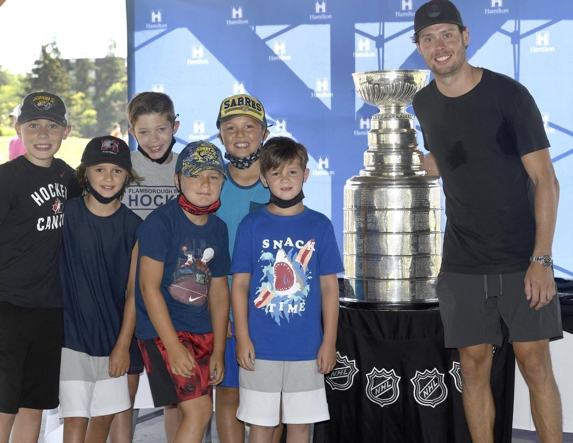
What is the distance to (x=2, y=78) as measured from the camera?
1021 inches

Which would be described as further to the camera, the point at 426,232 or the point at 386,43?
the point at 386,43

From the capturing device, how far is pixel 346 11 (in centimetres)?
477

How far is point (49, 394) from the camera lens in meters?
2.15

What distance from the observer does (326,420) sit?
211 cm

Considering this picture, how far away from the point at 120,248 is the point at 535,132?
144 centimetres

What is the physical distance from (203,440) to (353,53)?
3.09 m

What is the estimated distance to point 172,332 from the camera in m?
2.00

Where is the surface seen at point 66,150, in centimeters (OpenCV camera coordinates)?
(-739, -237, 2095)

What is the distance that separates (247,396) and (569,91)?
370cm

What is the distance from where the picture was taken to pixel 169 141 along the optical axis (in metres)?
2.57

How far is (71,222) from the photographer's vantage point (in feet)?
7.16

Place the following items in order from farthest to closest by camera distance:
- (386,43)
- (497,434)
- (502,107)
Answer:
(386,43)
(497,434)
(502,107)

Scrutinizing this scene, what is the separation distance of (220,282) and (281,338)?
0.29 metres

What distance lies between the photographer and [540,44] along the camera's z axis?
461 cm

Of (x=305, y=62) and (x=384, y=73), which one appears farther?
(x=305, y=62)

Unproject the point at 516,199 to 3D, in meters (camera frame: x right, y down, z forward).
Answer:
(0.77, -0.08, 2.09)

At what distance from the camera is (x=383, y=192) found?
96.3 inches

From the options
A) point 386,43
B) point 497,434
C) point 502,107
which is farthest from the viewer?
point 386,43

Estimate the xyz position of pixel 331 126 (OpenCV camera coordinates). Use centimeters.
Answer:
(35, -74, 489)

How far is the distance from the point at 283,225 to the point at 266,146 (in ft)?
0.93

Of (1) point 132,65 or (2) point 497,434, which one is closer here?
(2) point 497,434

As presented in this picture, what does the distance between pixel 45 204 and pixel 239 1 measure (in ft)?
10.5
